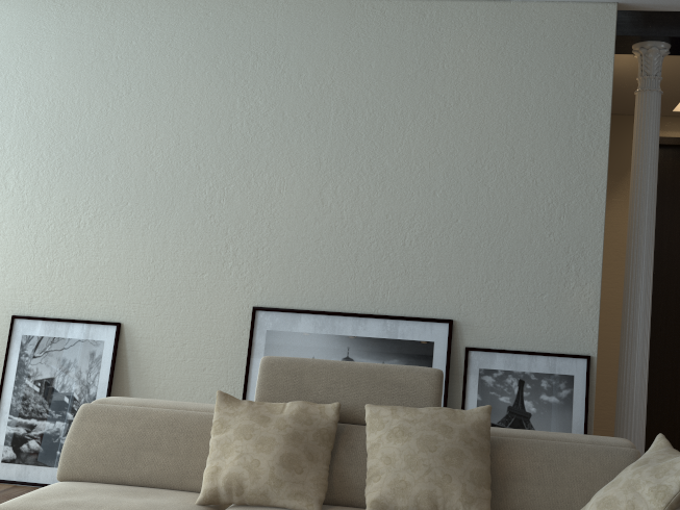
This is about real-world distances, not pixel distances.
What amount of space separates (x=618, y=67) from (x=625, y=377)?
2345 mm

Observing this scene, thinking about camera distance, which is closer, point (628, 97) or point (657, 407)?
point (628, 97)

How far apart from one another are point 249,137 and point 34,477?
7.77ft

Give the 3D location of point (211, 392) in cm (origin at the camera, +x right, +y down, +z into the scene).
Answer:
(-76, 82, 550)

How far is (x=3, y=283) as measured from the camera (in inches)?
227

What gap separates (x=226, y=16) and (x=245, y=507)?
3213 mm

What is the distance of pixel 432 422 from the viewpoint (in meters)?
3.60

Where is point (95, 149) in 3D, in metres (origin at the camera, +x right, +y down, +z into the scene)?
(-1.49, -0.65, 5.72)

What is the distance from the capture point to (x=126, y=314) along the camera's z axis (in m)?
5.62

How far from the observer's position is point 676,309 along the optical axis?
7.94 meters

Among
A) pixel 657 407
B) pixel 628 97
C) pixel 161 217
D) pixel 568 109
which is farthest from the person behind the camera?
pixel 657 407

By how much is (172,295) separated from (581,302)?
2.40m

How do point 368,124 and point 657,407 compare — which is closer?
point 368,124

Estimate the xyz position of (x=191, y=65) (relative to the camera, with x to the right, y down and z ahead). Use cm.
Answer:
(-90, -115, 565)

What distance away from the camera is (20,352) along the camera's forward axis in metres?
5.66

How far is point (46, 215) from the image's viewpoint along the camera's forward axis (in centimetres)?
575

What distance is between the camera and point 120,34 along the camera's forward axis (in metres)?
5.74

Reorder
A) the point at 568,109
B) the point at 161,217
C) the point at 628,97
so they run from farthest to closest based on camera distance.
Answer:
the point at 628,97, the point at 161,217, the point at 568,109

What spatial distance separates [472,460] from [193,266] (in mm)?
2583

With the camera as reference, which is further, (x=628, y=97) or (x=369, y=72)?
(x=628, y=97)

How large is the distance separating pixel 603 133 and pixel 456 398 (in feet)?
5.64

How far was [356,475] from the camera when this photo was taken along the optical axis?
3660mm

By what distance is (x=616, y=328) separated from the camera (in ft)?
26.0
